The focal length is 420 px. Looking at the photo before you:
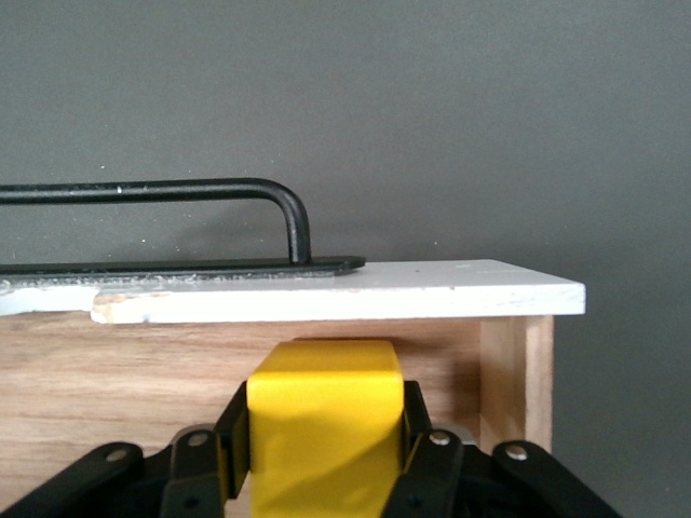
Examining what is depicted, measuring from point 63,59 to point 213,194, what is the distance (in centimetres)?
23.6

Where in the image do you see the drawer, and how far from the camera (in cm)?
[130, 379], 18.8 cm

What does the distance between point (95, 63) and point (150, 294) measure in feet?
0.833

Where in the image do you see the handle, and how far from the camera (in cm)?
[215, 190], 14.6 cm

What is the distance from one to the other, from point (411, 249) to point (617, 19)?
0.213 meters

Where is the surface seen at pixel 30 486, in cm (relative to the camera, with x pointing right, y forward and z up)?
(-14.7, 19.2, -10.4)

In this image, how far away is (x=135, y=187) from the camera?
14.6 centimetres

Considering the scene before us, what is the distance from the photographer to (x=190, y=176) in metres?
0.297

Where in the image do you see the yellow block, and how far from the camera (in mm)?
(324, 426), 133 mm

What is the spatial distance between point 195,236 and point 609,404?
0.338 metres

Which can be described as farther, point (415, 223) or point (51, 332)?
point (415, 223)

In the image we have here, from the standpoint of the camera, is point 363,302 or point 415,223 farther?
point 415,223

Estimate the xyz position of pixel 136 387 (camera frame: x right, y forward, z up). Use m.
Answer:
(-0.096, 0.188, -0.058)

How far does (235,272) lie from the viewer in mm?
141

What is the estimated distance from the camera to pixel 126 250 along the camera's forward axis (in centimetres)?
30.3

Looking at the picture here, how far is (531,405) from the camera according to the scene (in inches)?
5.35

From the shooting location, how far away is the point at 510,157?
11.72 inches

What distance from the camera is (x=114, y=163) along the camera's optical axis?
0.969 ft

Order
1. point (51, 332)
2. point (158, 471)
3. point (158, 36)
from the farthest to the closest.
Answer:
1. point (158, 36)
2. point (51, 332)
3. point (158, 471)

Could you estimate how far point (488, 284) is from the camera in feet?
0.396
